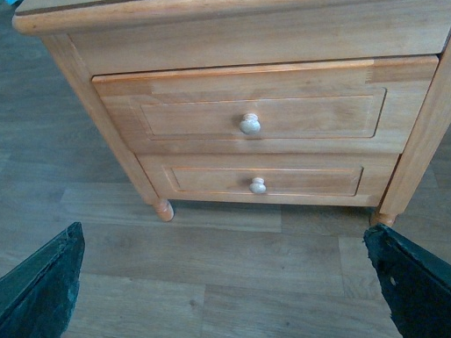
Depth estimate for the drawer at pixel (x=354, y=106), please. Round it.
~39cm
